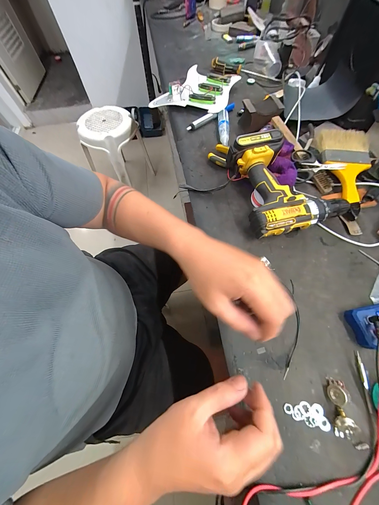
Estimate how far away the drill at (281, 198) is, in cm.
38.0
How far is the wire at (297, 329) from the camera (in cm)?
30.6
